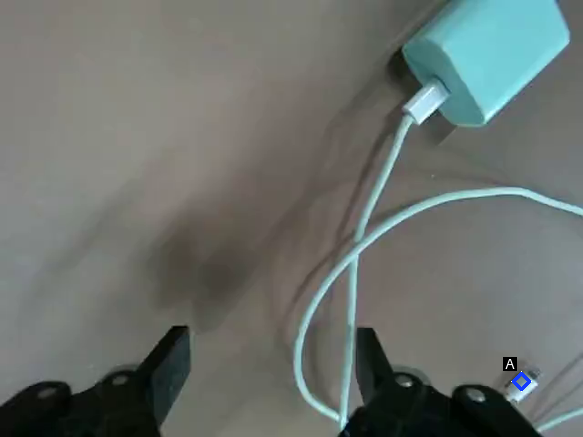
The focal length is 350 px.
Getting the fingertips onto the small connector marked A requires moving 5.8 inches to the right, 2.1 inches down and 2.2 inches forward.
